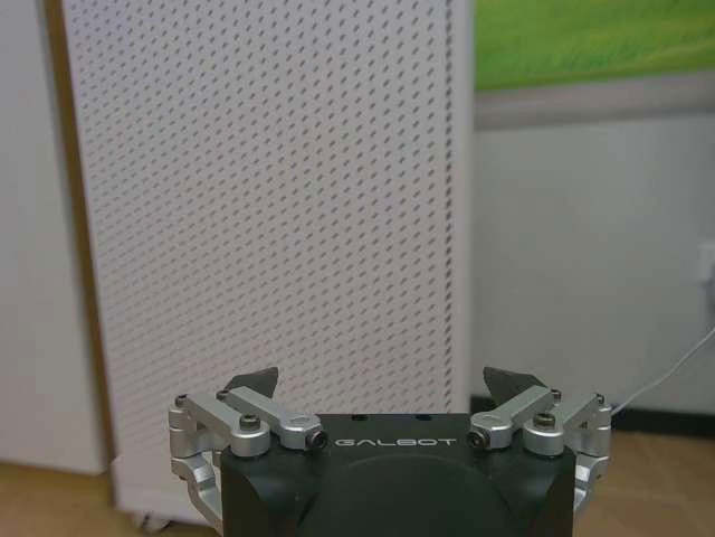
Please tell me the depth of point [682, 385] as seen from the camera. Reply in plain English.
Point [682, 385] appears at a camera distance of 37.6 inches.
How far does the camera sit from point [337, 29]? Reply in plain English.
Along the camera's viewing axis, point [337, 29] is 20.5 inches out.
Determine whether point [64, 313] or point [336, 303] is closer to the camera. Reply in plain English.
Depth-wise, of point [64, 313] and point [336, 303], the nearer is point [336, 303].
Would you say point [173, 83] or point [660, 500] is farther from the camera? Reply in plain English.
Comparing how far point [173, 83] and point [660, 500] are from the camera, the farther is point [660, 500].
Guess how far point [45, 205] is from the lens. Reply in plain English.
Measured from the camera, point [45, 205] is 27.3 inches away.
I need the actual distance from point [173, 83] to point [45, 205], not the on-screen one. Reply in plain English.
A straight line from point [173, 83] to point [45, 205] would be 12.2 inches long.
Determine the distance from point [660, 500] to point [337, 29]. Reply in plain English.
The distance of point [660, 500] from point [337, 29] is about 36.3 inches.
